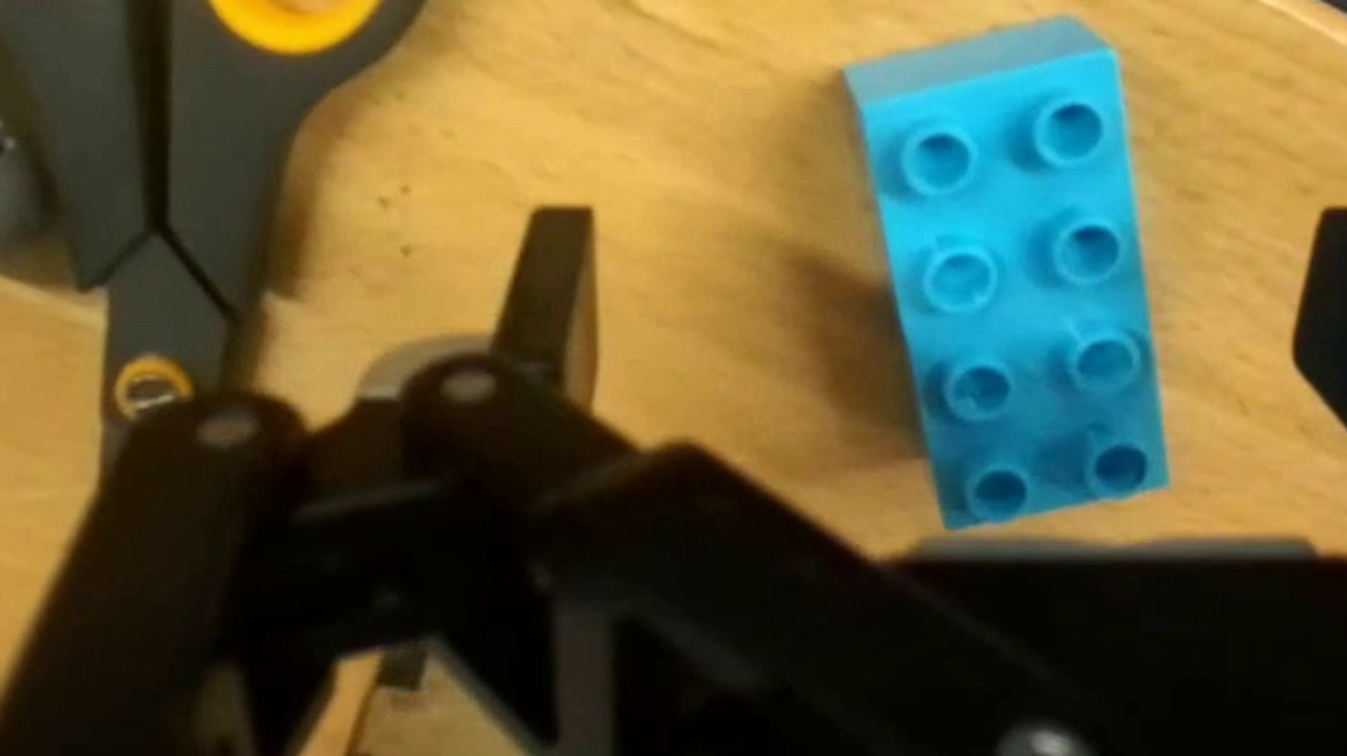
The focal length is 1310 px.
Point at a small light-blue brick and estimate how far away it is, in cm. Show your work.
Location: (1025, 296)
Endpoints: (894, 299), (1139, 247)
Size in pixels = sqrt((1139 - 894)^2 + (299 - 247)^2) = 250 px
True size: about 3.4 cm
Distance from the camera = focal length * true size / size in pixels = 1310 * 3.4 / 250 = 17.8 cm
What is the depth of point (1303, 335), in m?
0.16
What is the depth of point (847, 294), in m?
0.21
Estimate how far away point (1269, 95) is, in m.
0.20
